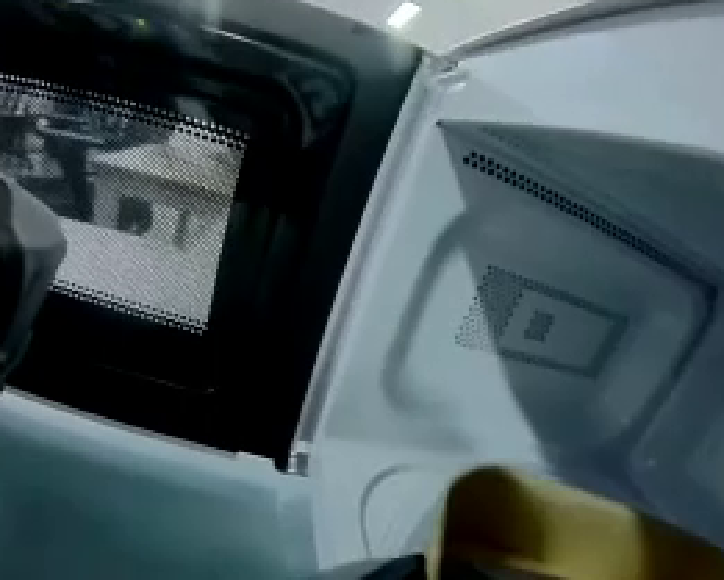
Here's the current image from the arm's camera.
**Question:** Checking: how far is the yellow container at (628, 556) from my camera right now?
a. 0.197 metres b. 0.128 metres
**Answer:** b

**Question:** Which is more close to camera, the surface at (489, 523) or the surface at (558, 425)?
a. the surface at (558, 425) b. the surface at (489, 523)
**Answer:** b

**Question:** Distance of the surface at (506, 234) from the lens?
a. 0.230 metres b. 0.137 metres
**Answer:** a

**Question:** Are the camera and the surface at (423, 450) separated by more than 0.52 metres?
a. No b. Yes
**Answer:** a

